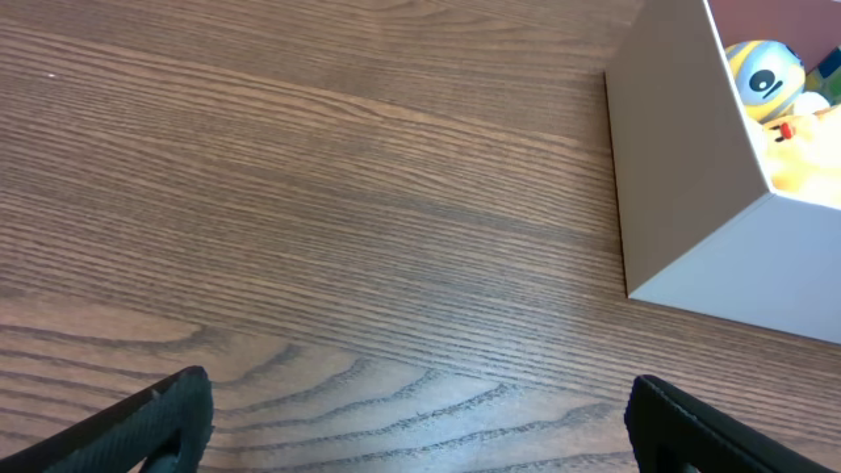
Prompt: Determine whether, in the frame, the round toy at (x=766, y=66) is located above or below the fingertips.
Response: In the frame, the round toy at (x=766, y=66) is above the fingertips.

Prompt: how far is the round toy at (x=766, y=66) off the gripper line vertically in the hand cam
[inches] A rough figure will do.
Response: Moving 2 inches up aligns it.

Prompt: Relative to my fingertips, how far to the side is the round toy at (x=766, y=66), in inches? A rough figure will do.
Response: 8 inches to the right.

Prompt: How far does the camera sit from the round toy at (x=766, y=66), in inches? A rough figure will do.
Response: Estimated at 10 inches.

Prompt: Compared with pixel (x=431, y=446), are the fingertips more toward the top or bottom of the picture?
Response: The fingertips are nearer the top of the picture than pixel (x=431, y=446).

